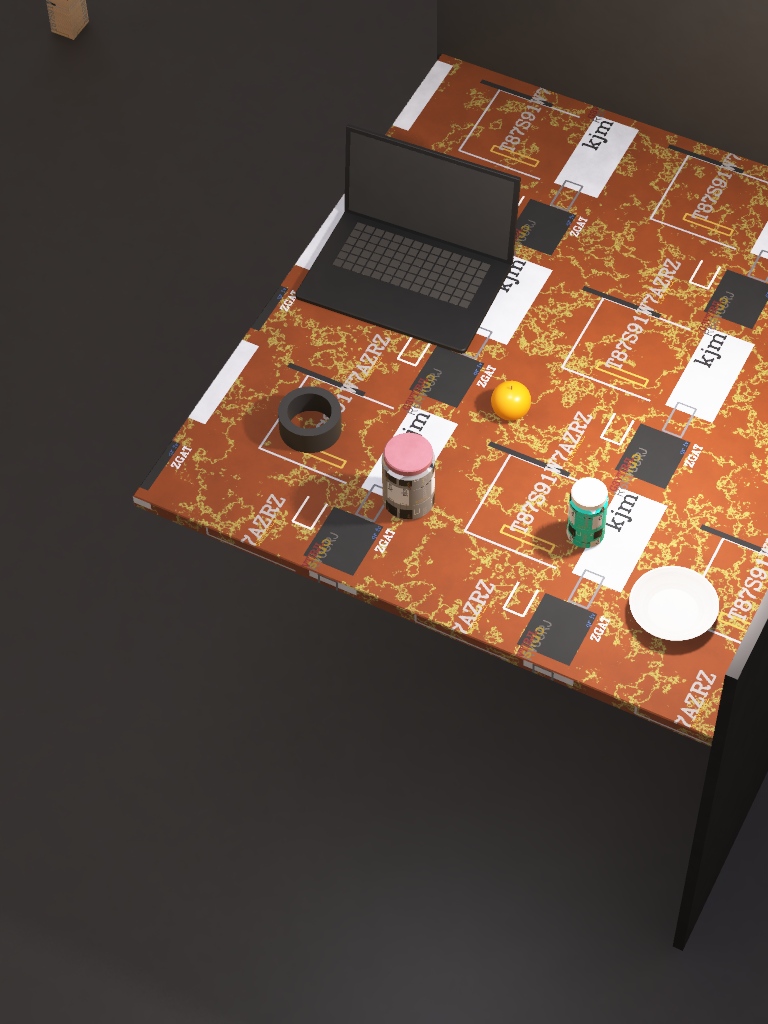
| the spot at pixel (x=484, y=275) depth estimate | 14 feet. |
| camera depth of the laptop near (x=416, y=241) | 14 feet. |
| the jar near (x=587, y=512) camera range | 13 feet. |
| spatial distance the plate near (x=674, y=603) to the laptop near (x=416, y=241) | 3 feet. |
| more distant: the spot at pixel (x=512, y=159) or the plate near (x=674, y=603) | The spot at pixel (x=512, y=159). |
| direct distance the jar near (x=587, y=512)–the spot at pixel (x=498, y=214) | 2 feet. |
